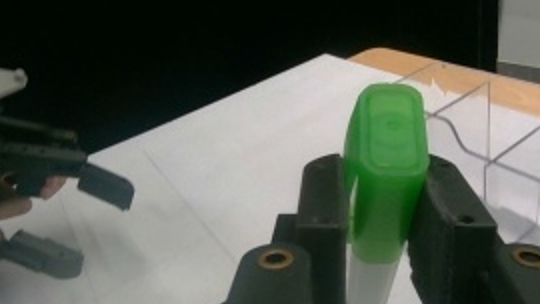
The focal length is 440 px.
What distance separates the green cap located at (387, 151) from the camera? Roughly is fine.
9 centimeters.
Give an estimate of the overall length of the green cap located at (387, 151). Roughly is fine.
4 centimeters.
Check whether the width of the green cap located at (387, 151) is under 3 centimeters. Yes or no?
Yes.
